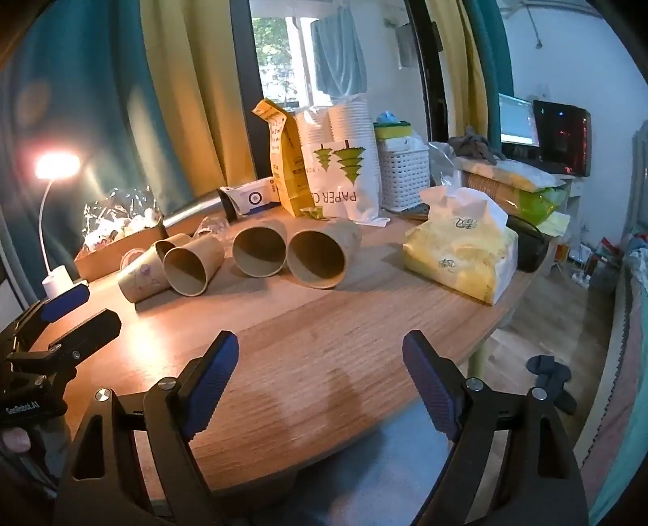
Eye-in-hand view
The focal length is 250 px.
In this image, the depth of the point at <117, 354> is roughly two hundred eighteen millimetres.
The point at <137, 400> sits sixty millimetres from the camera.
Measured from the camera, the point at <327, 282> is two hundred ninety millimetres away.
Looking through the camera, the point at <296, 464> is about one hundred twenty-two millimetres away.
